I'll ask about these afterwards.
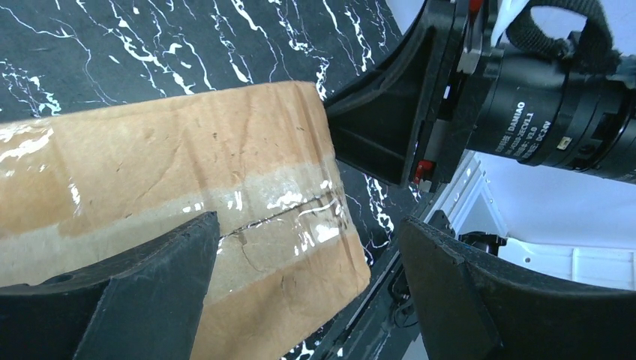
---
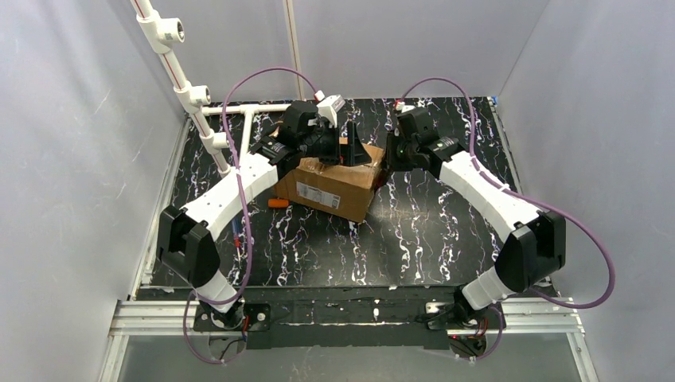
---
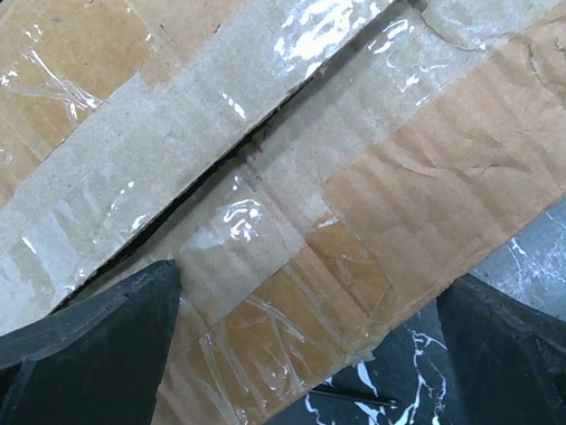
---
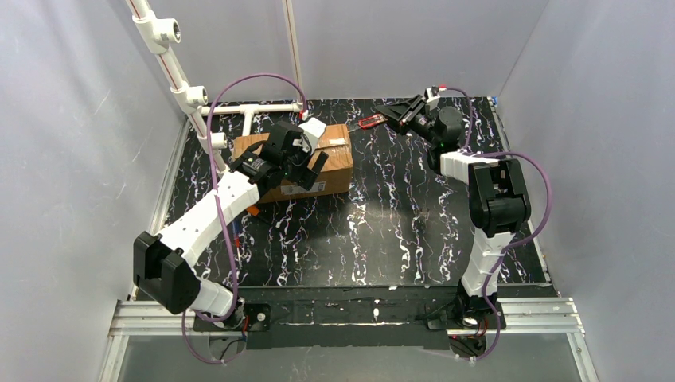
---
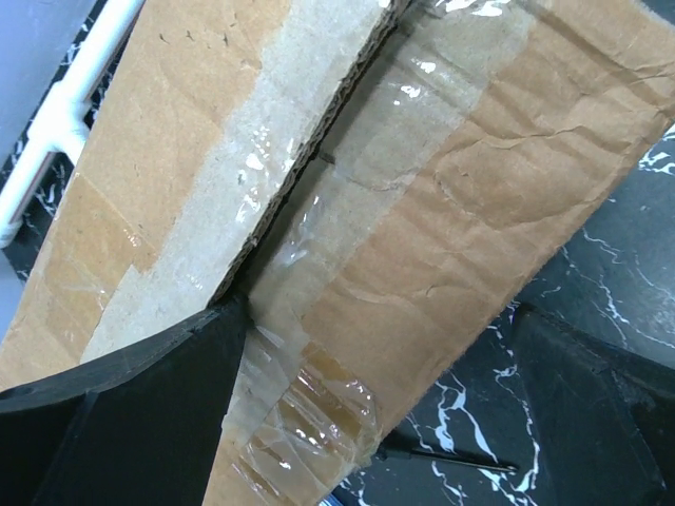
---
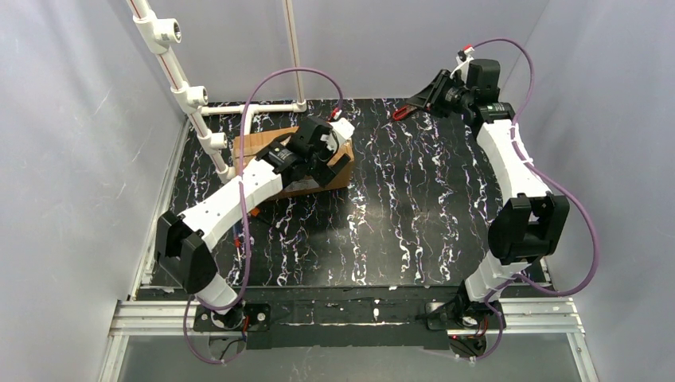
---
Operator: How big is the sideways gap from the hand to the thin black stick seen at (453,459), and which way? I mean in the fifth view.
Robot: right by 55 millimeters
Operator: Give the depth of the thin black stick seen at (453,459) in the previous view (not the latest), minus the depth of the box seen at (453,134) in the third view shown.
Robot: 235 millimeters
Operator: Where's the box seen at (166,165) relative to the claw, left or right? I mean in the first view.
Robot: left
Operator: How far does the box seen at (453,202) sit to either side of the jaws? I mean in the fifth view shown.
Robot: right by 19 millimeters
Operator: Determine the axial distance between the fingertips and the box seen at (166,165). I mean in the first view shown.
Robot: 11 millimeters
